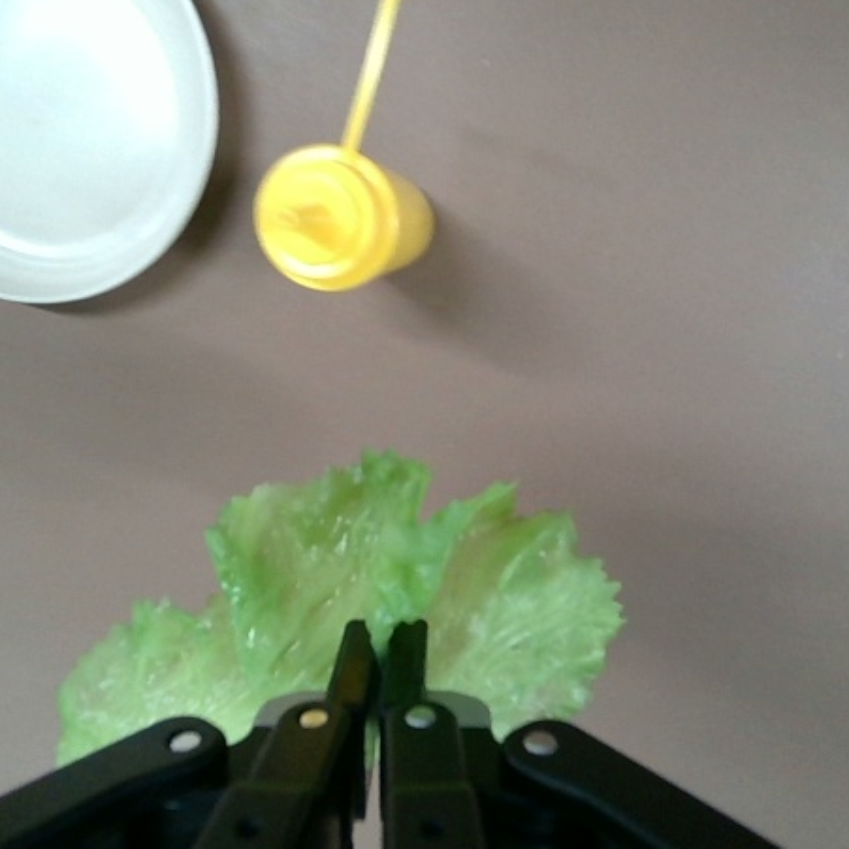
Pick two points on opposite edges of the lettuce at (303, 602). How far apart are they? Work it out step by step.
Real size: about 12.4 cm
Opposite edges: (132, 614), (611, 581)
Size in pixels = sqrt((611 - 132)^2 + (614 - 581)^2) = 480 px
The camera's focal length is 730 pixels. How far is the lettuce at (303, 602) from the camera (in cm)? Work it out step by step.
Depth = focal length * real size / size in pixels = 730 * 12.4 / 480 = 18.9 cm
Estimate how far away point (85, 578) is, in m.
0.433
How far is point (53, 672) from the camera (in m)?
0.449
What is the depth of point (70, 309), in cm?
39.6
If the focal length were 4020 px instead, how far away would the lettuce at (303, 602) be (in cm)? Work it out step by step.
Depth = focal length * real size / size in pixels = 4020 * 12.4 / 480 = 103.8 cm
